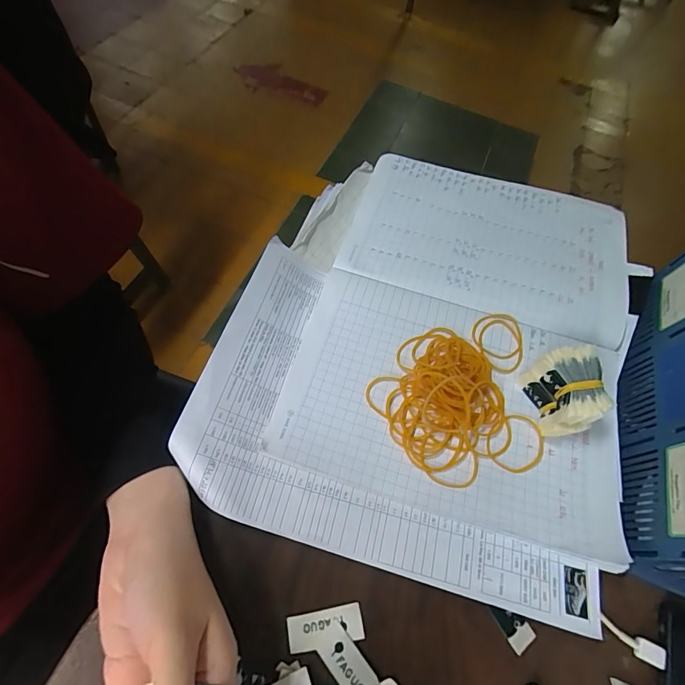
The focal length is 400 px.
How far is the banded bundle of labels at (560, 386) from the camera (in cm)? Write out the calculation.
Endpoints: (550, 351), (587, 429)
Physical span ≈ 6.3 cm
Apparent span = √((587 − 550)² + (429 − 351)²) = 86 px
Depth = focal length × physical span ÷ apparent span = 400 × 6.3 ÷ 86 = 29.3 cm
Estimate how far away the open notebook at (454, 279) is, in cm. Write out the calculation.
Endpoints: (266, 437), (630, 558)
Physical span ≈ 31.9 cm
Apparent span = √((630 − 266)² + (558 − 437)²) = 384 px
Depth = focal length × physical span ÷ apparent span = 400 × 31.9 ÷ 384 = 33.2 cm
